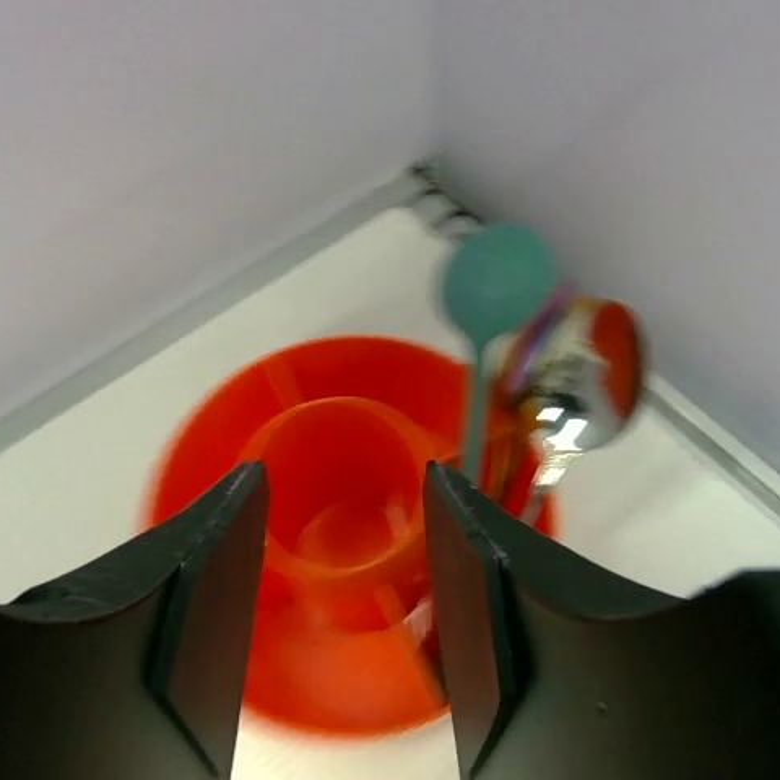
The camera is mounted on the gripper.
Would the NumPy slice img[:, :img.shape[1] // 2] include the metallic spoon @ (x=576, y=384)?
Answer:
No.
If the metallic spoon @ (x=576, y=384) were pushed to the left in the image, would it end up nearer the photo's centre?
Answer:
Yes.
